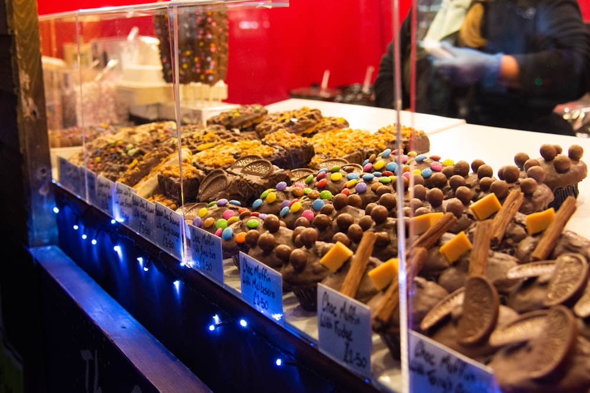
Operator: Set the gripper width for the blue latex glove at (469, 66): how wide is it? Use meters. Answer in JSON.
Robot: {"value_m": 0.088}
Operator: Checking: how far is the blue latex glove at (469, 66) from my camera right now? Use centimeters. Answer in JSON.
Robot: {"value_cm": 213.5}
